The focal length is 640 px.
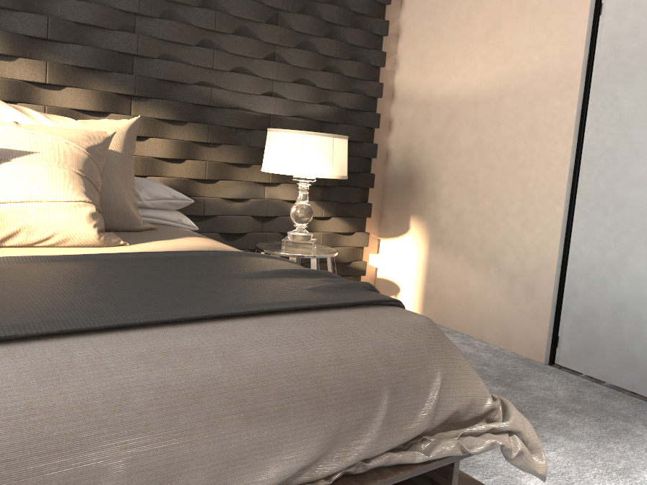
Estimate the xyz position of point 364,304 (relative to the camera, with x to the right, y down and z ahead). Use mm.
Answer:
(120, 183, 1865)

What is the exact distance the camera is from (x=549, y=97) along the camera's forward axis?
10.7 ft

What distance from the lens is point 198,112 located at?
3487 millimetres

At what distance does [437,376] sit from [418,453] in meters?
0.20

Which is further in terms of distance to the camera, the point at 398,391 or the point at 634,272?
the point at 634,272

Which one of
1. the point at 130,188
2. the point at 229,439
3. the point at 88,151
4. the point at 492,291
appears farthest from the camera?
the point at 492,291

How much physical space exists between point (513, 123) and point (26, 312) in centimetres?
278

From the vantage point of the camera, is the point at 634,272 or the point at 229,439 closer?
the point at 229,439

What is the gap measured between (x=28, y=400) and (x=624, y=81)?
2.88 metres

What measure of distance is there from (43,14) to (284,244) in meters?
1.54

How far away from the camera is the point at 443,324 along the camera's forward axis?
12.9ft

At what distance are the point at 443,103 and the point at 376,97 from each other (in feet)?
1.54

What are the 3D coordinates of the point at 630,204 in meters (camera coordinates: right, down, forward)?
(1.49, -0.18, 2.95)

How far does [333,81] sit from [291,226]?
3.05 feet

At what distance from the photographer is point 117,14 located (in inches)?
124

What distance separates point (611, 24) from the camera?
119 inches

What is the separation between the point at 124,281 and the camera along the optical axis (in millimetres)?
1700

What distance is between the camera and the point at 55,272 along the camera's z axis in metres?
1.73

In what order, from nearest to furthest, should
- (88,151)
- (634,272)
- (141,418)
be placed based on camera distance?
(141,418) → (88,151) → (634,272)

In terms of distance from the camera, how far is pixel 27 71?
2978 millimetres

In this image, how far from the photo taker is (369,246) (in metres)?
4.42

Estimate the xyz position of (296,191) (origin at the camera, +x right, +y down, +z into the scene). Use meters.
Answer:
(-0.16, -0.31, 3.88)

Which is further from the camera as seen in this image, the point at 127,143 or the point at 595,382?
the point at 595,382
